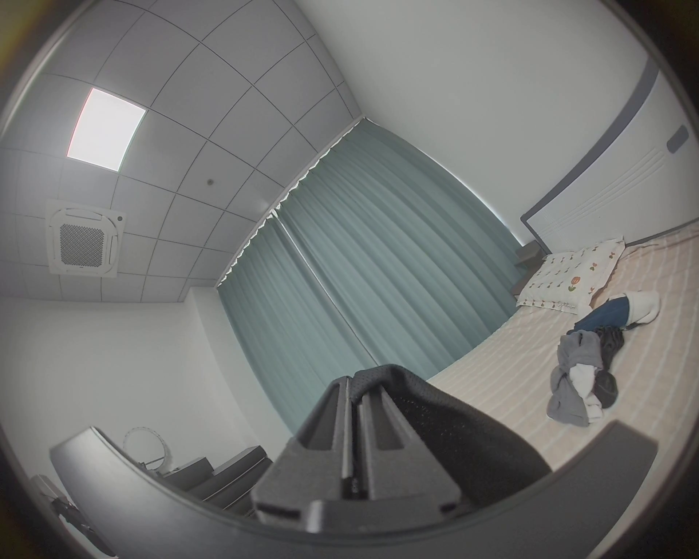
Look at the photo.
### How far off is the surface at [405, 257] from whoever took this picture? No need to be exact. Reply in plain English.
The distance between the camera and the surface at [405, 257] comes out to 5 feet.

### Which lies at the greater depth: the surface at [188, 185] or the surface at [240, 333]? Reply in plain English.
Comparing the surface at [188, 185] with the surface at [240, 333], the object at greater depth is the surface at [240, 333].

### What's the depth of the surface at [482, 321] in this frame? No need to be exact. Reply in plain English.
Along the camera's viewing axis, the surface at [482, 321] is 5 feet out.

